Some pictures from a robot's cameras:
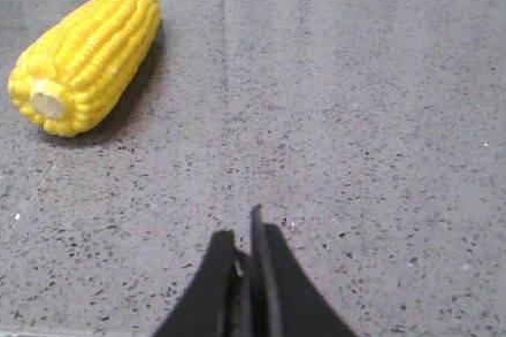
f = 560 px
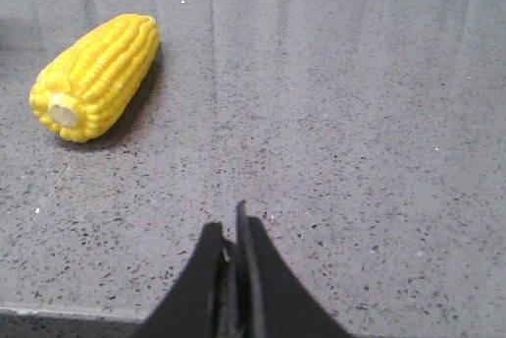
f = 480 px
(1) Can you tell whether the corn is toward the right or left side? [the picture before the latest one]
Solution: left
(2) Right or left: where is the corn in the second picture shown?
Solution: left
